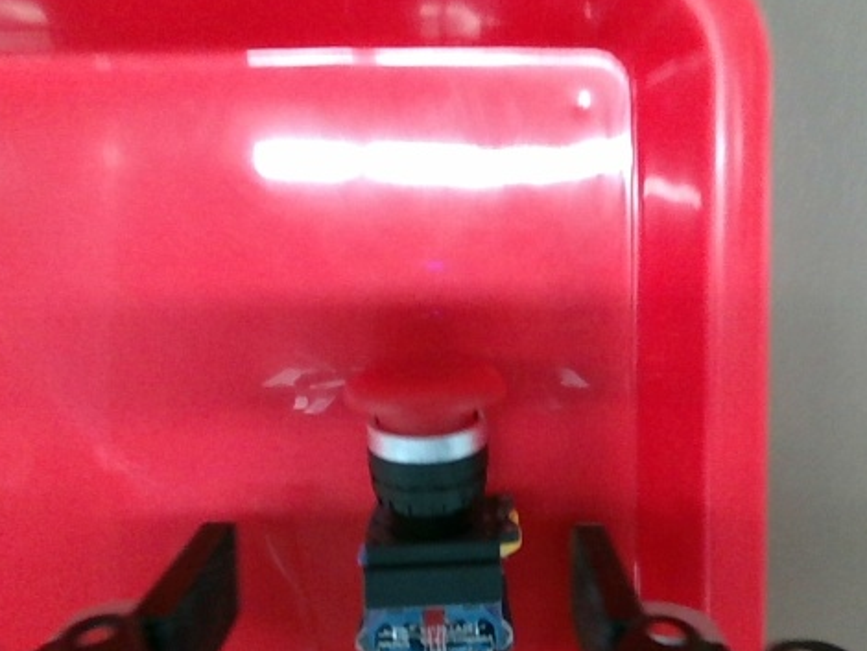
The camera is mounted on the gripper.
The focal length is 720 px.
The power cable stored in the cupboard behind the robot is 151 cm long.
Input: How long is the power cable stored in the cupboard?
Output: The power cable is 151 cm long.
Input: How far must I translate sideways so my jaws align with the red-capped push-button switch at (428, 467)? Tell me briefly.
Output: Maybe 6 mm right.
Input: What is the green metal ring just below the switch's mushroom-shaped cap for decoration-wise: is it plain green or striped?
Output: Neither; the ring is silver
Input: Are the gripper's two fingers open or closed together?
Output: Open, spread apart
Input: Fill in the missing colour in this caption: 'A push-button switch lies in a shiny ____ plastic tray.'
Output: Red
